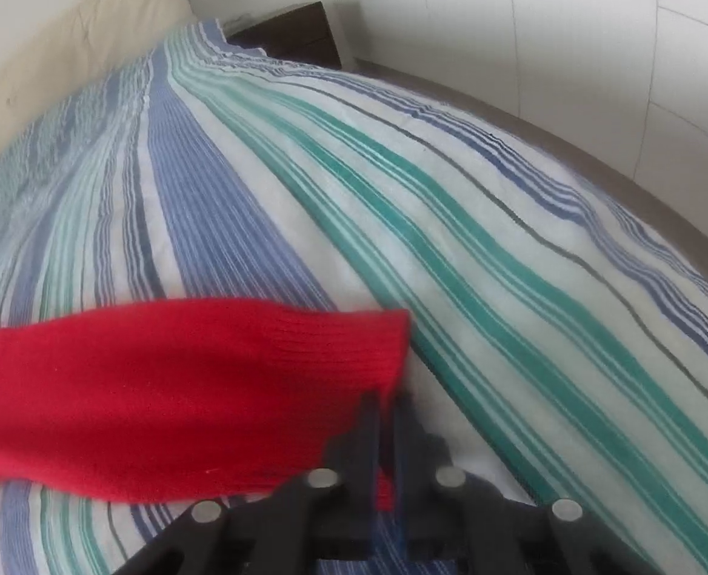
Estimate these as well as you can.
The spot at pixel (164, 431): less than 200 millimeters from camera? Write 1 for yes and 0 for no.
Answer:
1
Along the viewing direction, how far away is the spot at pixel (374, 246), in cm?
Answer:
14.8 centimeters
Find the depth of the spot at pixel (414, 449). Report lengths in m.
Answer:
0.085 meters
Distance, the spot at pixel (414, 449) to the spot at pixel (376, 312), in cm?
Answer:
5.6 centimeters
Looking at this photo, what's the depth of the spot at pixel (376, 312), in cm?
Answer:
13.1 centimeters
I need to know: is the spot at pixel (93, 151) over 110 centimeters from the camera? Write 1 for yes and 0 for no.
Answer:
0
